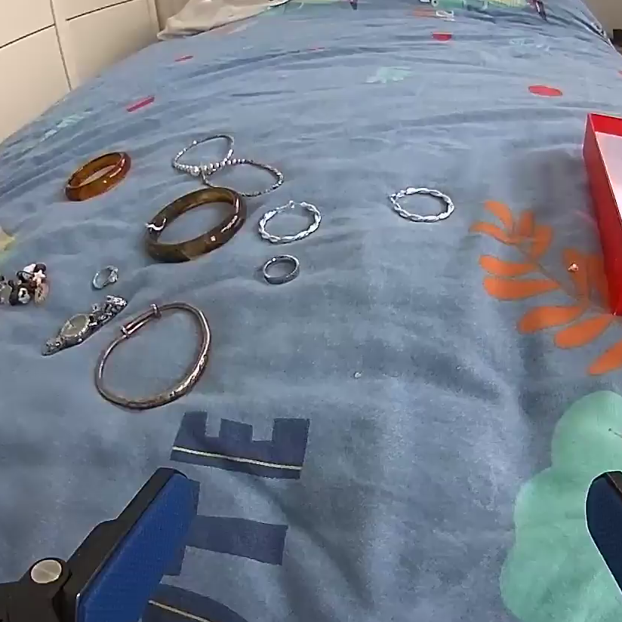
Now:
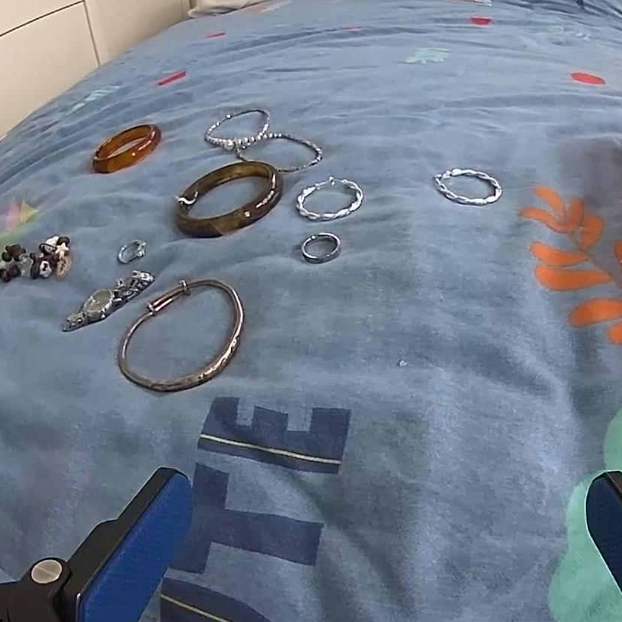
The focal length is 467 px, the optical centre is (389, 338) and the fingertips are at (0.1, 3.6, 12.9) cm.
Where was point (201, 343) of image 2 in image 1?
[171, 362]
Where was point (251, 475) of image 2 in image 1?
[220, 482]
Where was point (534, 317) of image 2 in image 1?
[482, 326]
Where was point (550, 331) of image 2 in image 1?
[499, 339]
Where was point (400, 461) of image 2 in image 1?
[356, 465]
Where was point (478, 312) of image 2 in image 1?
[429, 324]
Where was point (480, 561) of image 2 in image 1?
[433, 555]
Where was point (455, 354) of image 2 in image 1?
[407, 364]
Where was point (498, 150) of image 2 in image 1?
[453, 167]
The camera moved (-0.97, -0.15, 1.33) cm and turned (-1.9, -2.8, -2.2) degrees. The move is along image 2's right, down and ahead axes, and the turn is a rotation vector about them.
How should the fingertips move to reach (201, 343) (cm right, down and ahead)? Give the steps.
Same point in image 1: (171, 362)
Lens distortion: too large to triangulate
Estimated depth: about 20.8 cm
Right of the camera: about -8.9 cm
Down from the camera: about 0.2 cm
Offset = (right, down, depth) - fingertips = (-8.9, 0.2, 20.8) - (0.1, 3.6, 12.9) = (-9.0, -3.4, 7.9) cm
Between the fingers? no
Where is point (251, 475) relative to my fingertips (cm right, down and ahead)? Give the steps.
Same point in image 1: (220, 482)
Lens distortion: too large to triangulate
Estimated depth: about 16.6 cm
Right of the camera: about -5.2 cm
Down from the camera: about 5.2 cm
Offset = (right, down, depth) - fingertips = (-5.2, 5.2, 16.6) - (0.1, 3.6, 12.9) = (-5.3, 1.6, 3.7) cm
Between the fingers? no
